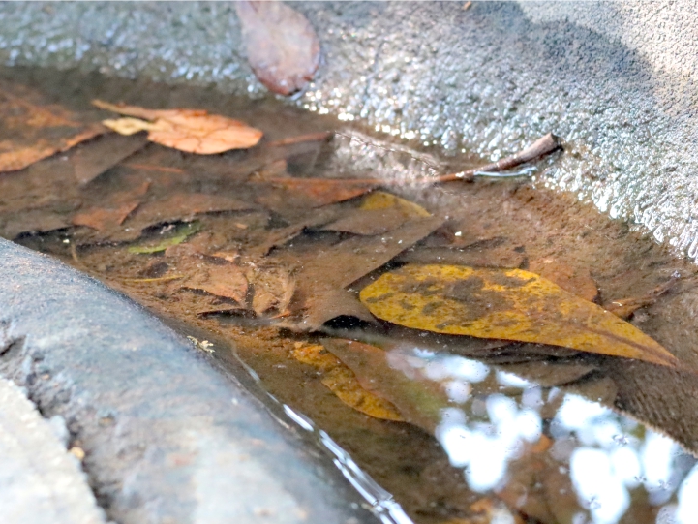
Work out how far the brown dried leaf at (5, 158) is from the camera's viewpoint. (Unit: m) About 0.488 m
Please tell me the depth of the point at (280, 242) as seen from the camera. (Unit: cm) About 41.7 cm
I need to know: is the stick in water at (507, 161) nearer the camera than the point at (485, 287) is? No
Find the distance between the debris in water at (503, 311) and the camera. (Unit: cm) About 36.9 cm
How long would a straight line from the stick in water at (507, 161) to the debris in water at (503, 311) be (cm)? About 11.0 cm
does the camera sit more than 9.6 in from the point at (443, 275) Yes
